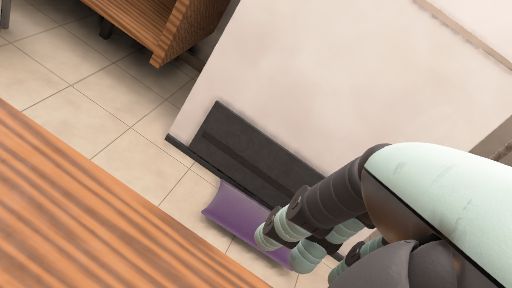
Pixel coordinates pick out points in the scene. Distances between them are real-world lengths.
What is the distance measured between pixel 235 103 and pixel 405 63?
2.762 feet

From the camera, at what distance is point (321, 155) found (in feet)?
7.032

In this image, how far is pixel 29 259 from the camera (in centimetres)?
72.7

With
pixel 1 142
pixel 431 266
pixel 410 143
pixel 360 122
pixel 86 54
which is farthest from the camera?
pixel 86 54

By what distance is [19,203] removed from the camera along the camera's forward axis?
0.788m

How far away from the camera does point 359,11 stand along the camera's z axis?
1.756m

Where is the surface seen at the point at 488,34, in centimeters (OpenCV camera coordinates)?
(92.1, -43.4, 165.0)

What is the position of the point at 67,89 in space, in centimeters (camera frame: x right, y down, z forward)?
(-102.6, -29.7, 226.8)

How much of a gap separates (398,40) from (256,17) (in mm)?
633

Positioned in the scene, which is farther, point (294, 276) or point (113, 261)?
point (294, 276)

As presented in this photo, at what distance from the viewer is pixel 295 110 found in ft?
6.781

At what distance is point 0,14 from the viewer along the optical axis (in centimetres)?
240.9

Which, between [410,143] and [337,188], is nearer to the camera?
[410,143]

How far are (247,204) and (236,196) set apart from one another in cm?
7.4

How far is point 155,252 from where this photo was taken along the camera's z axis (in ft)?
2.834

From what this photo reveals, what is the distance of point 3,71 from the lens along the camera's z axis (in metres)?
2.124

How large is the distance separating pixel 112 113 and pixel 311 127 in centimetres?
110.4

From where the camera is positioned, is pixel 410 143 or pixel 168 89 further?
pixel 168 89

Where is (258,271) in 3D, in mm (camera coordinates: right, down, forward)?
(12, 634, 2073)

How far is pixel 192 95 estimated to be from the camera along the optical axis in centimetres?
220.9

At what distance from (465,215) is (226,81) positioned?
2071mm

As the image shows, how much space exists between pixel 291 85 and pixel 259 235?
1.852m

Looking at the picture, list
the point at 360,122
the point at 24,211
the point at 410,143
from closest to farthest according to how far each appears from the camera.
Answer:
the point at 410,143, the point at 24,211, the point at 360,122
